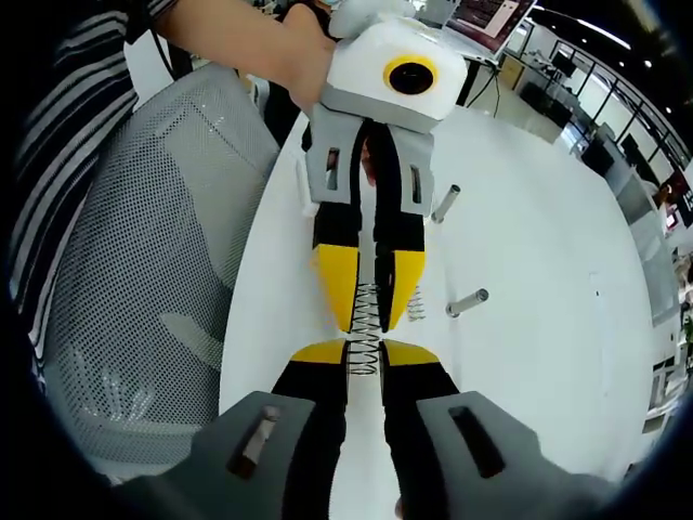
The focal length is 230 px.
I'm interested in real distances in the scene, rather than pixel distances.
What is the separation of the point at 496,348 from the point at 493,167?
13.55 inches

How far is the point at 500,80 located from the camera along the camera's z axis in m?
2.877

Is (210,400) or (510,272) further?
(510,272)

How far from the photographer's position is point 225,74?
0.191 meters

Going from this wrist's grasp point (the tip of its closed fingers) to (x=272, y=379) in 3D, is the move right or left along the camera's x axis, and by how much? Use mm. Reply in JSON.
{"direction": "left", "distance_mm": 78}

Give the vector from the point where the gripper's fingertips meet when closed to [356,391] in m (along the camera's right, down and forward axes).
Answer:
(-0.003, 0.064, 0.049)

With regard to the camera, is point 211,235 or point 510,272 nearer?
point 211,235

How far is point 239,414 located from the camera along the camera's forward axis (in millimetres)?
47

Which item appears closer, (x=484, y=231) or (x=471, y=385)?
(x=471, y=385)

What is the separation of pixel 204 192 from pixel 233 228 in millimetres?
57

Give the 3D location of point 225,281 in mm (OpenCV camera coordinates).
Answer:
(-145, 36, 226)

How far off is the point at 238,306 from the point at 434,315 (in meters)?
0.197

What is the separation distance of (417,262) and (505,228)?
10.21 inches

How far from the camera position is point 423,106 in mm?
108

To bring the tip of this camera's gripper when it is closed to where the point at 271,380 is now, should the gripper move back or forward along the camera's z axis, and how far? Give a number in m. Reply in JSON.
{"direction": "forward", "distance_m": 0.044}

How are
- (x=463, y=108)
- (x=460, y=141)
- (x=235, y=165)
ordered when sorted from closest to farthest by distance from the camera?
1. (x=235, y=165)
2. (x=460, y=141)
3. (x=463, y=108)

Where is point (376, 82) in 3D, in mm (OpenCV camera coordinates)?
(11, -85, 95)

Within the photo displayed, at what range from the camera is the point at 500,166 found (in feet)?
1.275

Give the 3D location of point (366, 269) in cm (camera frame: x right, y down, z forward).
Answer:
(1.1, 2.1, 23.9)

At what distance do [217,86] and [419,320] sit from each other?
35.5 centimetres

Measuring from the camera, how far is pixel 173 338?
0.157 m

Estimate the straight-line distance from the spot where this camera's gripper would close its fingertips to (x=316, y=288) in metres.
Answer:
0.106

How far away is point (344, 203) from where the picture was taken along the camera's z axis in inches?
4.59

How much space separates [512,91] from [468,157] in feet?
15.839

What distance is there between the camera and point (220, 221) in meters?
0.225

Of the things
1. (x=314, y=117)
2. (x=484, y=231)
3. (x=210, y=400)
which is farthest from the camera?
(x=484, y=231)

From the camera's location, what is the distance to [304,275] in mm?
225
